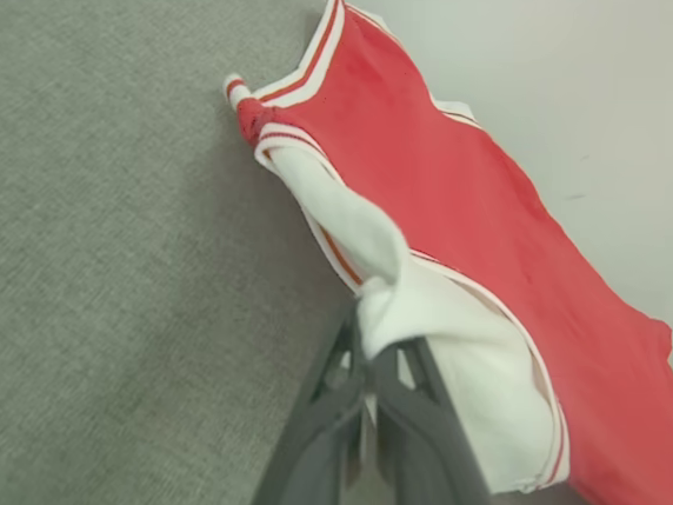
[request] Work out how far the point at x=146, y=47 is from the camera's viewpoint. Roughly is fine. Reply in plain English.
[reply] 23 cm.
[request] The point at x=204, y=33 is how far from the point at x=146, y=47? Roughly is fine. Reply in plain English.
[reply] Straight line: 4 cm.
[request] Given 40 cm, is the point at x=204, y=33 nearer the camera than that?
[reply] yes
[request] Which one is deeper in the image, the point at x=415, y=193 or the point at x=227, y=365? Reply in plain English.
[reply] I'd go with the point at x=415, y=193.
[request] Depth of the point at x=297, y=310 from the viewer? Roughly is fine. Reply in plain English.
[reply] Depth: 21 cm.
[request] Say the depth of the point at x=152, y=464. Roughly is fine. Reply in plain English.
[reply] Its depth is about 15 cm.
